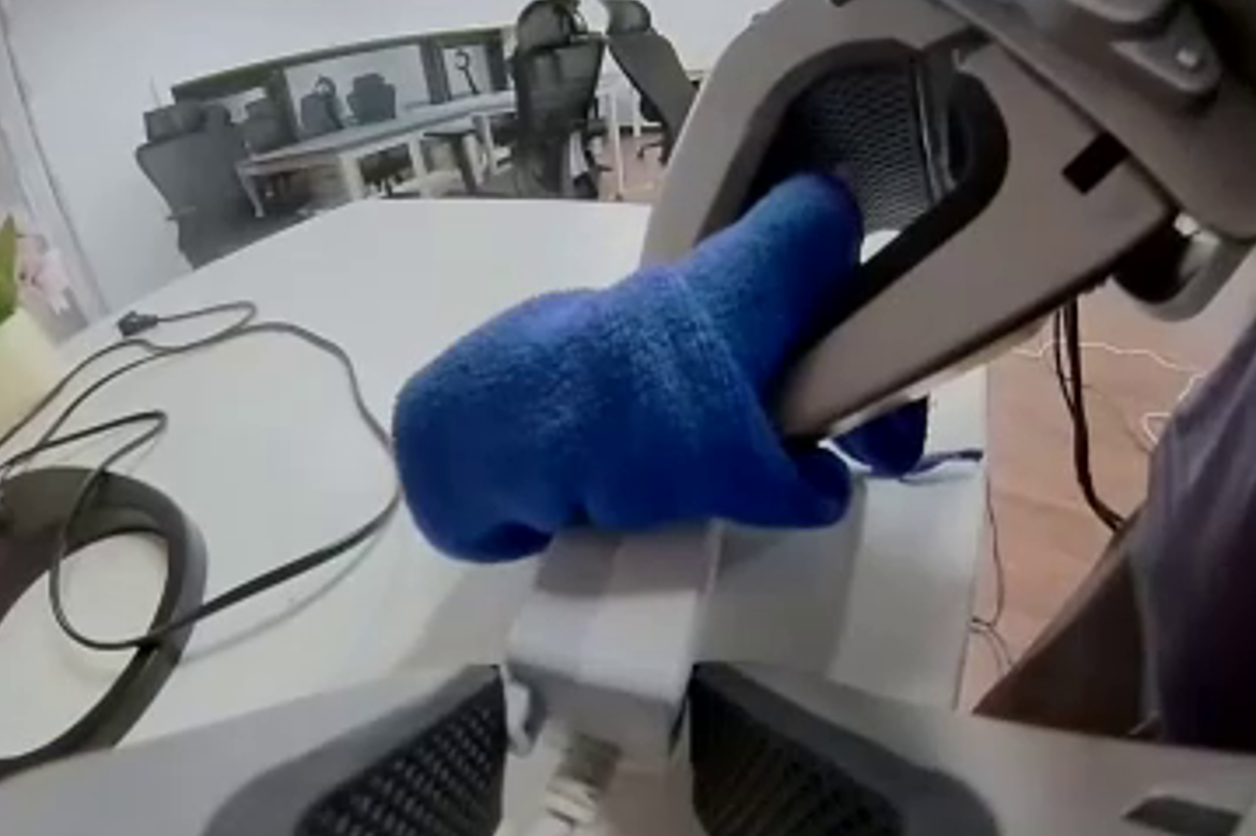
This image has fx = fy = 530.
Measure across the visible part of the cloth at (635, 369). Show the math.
Real size ~ 8.6 cm
Edges: (399, 395), (796, 353)
Size in the image = sqrt((796 - 399)**2 + (395 - 353)**2) = 399 px
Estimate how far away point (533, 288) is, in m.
0.363
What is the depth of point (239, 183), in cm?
245.9
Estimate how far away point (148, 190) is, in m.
2.599
